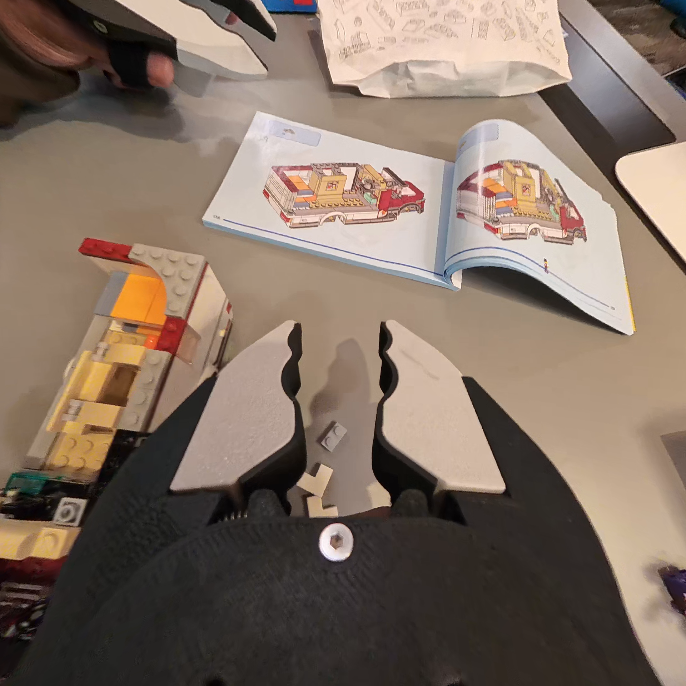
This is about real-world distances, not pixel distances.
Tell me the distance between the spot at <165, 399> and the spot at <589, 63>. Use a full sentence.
In the real scene, the spot at <165, 399> and the spot at <589, 63> are separated by 0.57 meters, point to point.

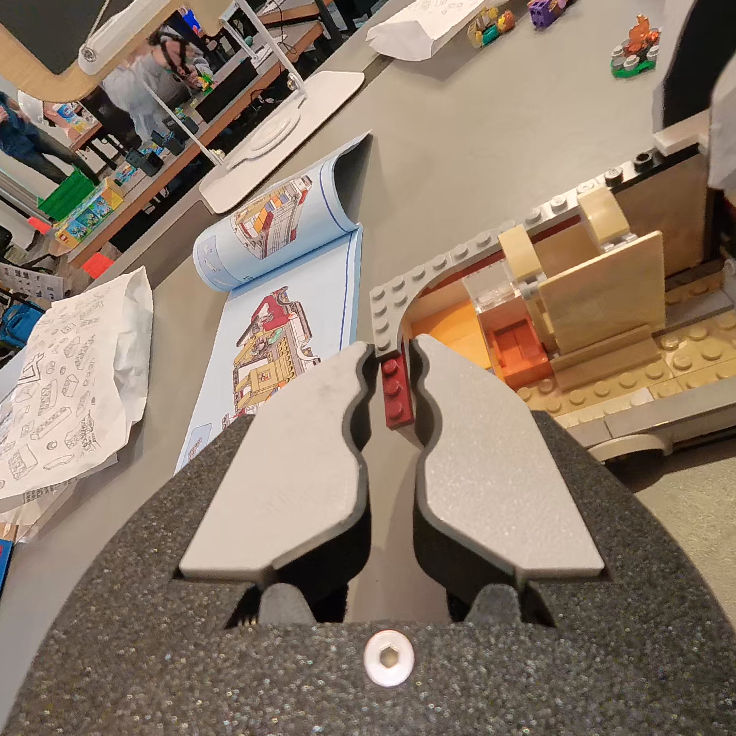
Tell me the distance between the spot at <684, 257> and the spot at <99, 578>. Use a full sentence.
In the real scene, the spot at <684, 257> and the spot at <99, 578> are separated by 0.18 meters, point to point.

